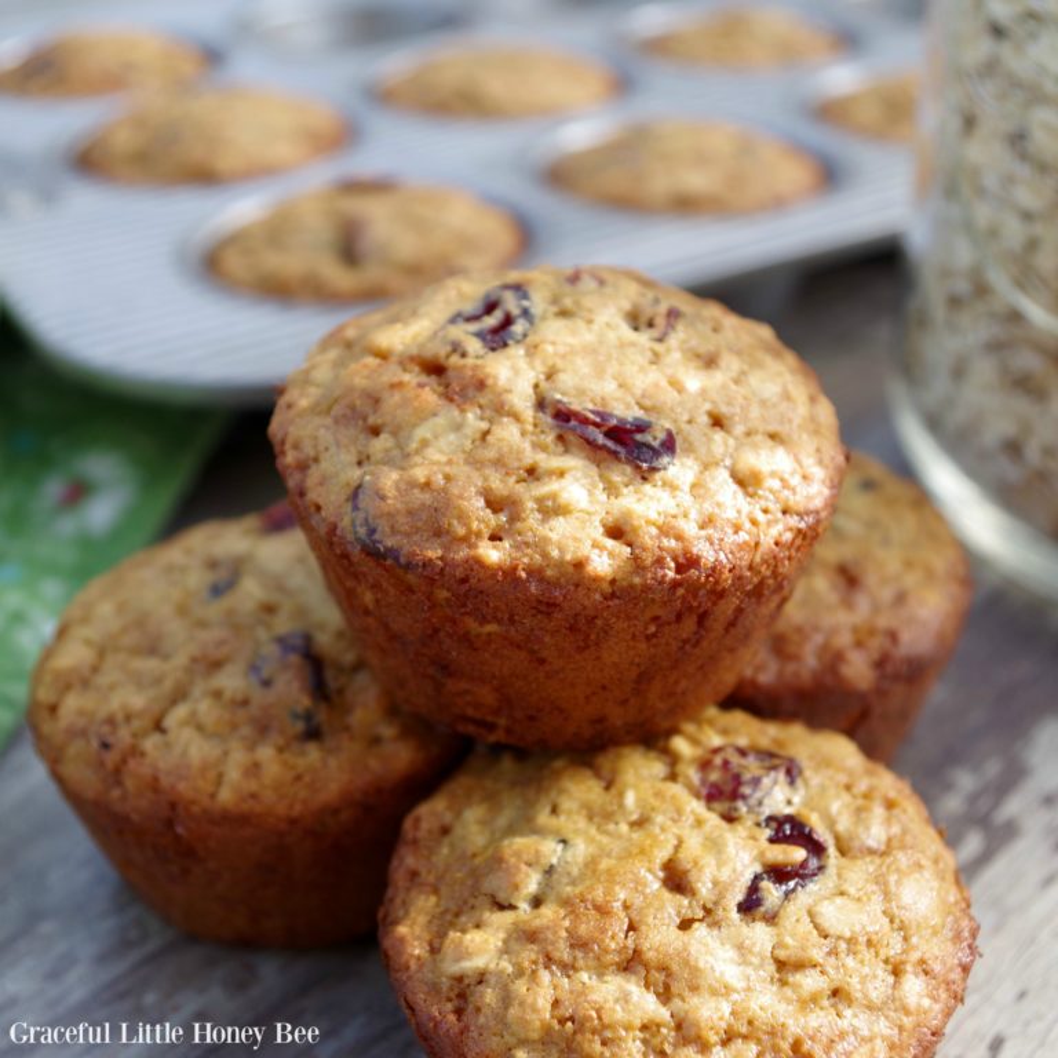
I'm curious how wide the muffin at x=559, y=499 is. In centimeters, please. Maybe 6.8 cm.
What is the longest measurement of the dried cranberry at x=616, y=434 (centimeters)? Around 1.7 cm long.
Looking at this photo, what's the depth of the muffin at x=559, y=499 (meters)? The camera is 0.242 m from the muffin at x=559, y=499.
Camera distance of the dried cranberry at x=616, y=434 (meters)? Around 0.248 m.
